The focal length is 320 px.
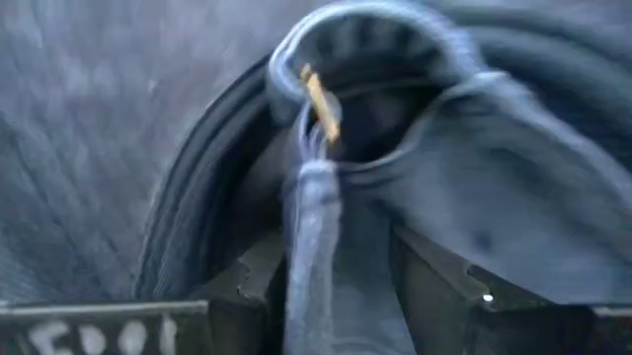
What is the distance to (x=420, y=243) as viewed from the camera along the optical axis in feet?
0.287

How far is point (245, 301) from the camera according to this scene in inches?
2.26

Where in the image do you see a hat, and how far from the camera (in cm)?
(474, 198), 13.5 cm

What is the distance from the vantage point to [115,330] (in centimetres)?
3.6

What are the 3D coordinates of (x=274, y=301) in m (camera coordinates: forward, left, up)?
(0.068, 0.010, -0.026)

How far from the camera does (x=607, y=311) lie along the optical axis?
3.6 cm

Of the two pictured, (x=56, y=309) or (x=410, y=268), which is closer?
(x=56, y=309)

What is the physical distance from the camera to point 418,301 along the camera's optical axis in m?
0.083

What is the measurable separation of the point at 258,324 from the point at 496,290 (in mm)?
46

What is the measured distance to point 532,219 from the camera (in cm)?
13.4

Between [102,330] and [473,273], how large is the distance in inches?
2.67

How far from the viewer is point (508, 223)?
0.446 ft

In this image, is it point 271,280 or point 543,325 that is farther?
point 271,280

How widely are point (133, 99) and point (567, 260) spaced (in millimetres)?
205

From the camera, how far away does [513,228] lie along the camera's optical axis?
136 millimetres

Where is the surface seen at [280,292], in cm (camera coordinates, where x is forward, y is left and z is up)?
(7.4, 0.9, -2.6)

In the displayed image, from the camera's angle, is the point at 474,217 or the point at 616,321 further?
the point at 474,217

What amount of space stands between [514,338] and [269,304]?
43 mm
